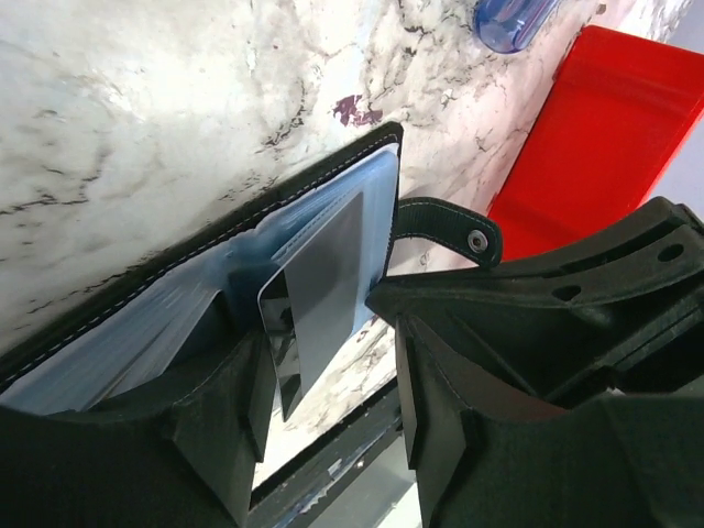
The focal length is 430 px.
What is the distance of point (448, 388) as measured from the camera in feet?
0.27

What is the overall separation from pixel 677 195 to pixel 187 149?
681 millimetres

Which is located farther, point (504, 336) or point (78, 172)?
point (504, 336)

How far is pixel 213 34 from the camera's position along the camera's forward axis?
8.7cm

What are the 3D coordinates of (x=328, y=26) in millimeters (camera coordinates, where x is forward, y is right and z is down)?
(108, -7, -61)

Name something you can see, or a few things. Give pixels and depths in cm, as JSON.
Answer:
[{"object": "dark card", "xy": [325, 275], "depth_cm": 14.9}, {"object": "holder", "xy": [208, 275], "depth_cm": 11.4}]

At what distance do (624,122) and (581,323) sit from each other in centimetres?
15.9

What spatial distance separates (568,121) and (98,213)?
26.9 cm

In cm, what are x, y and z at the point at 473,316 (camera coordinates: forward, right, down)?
(17.2, 4.7, 1.9)

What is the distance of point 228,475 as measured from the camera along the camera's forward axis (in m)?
0.09

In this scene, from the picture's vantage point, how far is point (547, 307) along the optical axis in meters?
0.15

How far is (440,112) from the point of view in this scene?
176 millimetres

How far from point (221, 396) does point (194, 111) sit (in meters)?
0.06

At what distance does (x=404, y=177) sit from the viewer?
0.18 m

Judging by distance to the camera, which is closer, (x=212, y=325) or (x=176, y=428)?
(x=176, y=428)

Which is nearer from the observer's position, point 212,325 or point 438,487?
point 438,487

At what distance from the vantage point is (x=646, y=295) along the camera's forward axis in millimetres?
142

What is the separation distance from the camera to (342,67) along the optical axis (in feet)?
0.39
